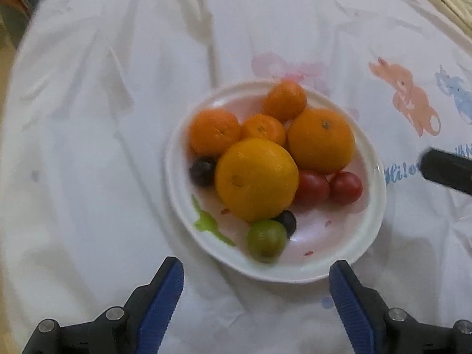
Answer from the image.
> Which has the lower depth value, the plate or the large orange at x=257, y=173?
the large orange
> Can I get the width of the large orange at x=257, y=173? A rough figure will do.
60 mm
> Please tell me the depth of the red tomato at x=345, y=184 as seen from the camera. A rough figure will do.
215 mm
